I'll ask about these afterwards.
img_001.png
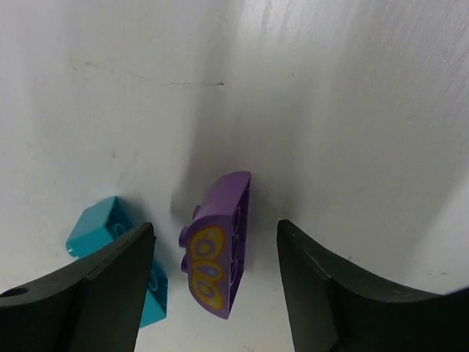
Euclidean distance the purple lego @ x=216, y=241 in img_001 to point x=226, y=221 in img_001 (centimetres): 1
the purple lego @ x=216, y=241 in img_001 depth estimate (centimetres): 13
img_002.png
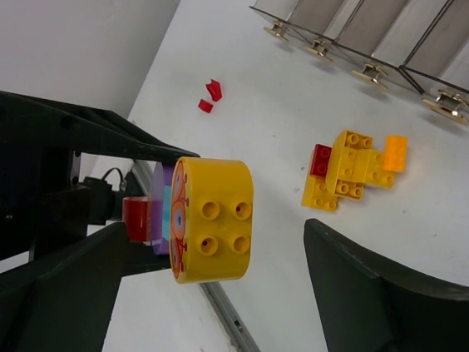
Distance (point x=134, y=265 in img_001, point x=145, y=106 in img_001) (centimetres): 7
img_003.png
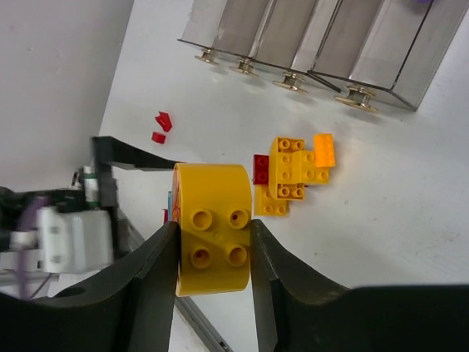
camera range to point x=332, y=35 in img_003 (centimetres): 29
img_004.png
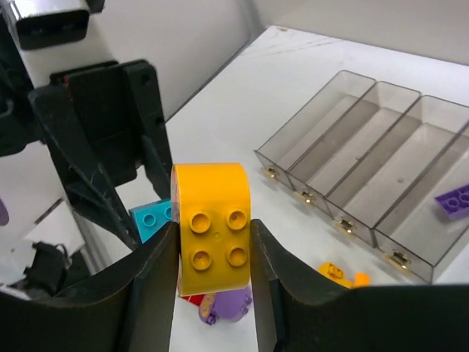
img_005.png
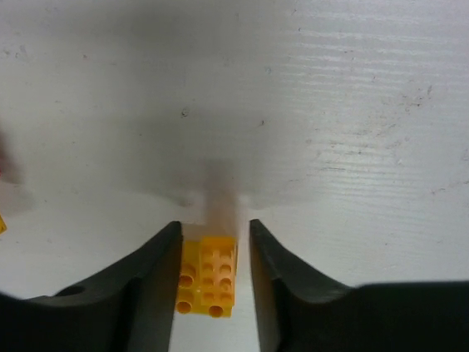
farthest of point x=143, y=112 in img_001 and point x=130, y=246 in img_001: point x=143, y=112 in img_001
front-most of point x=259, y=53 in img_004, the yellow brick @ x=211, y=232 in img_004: yellow brick @ x=211, y=232 in img_004
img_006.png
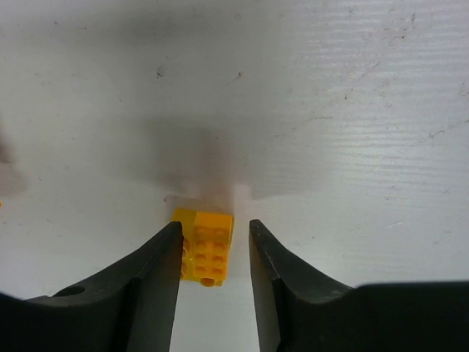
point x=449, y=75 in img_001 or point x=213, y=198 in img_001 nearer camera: point x=449, y=75 in img_001
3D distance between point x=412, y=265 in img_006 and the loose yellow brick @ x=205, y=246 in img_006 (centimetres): 12
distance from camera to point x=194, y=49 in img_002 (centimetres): 65
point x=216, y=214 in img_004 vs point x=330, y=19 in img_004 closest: point x=216, y=214 in img_004
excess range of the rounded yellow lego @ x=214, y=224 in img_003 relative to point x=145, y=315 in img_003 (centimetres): 6
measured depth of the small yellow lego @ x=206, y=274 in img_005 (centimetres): 16
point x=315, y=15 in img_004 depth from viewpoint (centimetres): 76
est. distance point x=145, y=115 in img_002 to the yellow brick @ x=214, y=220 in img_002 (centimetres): 66
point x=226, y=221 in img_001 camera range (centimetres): 12
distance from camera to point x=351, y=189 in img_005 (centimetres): 15
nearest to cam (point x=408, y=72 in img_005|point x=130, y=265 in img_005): point x=130, y=265 in img_005
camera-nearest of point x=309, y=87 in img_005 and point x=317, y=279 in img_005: point x=317, y=279 in img_005
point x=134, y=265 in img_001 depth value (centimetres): 11
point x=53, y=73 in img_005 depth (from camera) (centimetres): 13
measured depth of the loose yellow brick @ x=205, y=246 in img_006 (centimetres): 16
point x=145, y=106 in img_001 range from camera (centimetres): 14
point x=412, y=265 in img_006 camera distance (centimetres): 18
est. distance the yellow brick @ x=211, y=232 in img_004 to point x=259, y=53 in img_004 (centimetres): 80
